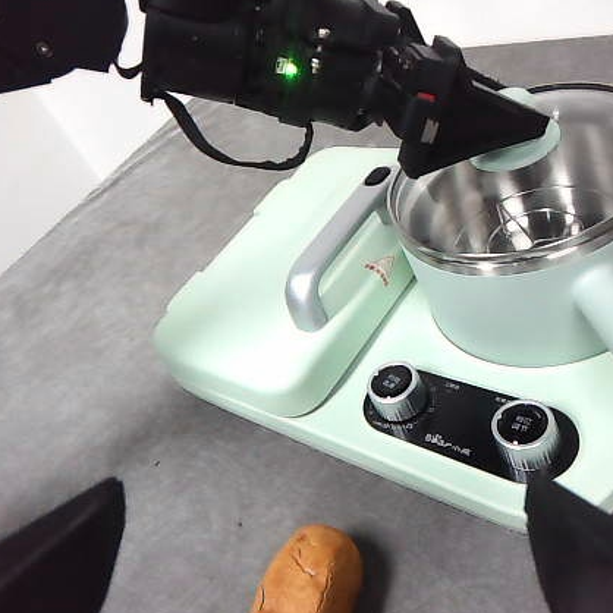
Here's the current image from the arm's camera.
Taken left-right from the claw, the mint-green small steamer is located 11 centimetres right.
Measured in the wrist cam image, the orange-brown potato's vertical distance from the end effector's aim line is 20 centimetres down.
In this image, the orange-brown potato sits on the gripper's left.
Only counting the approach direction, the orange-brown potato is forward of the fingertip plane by 18 centimetres.
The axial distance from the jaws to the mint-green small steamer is 23 centimetres.
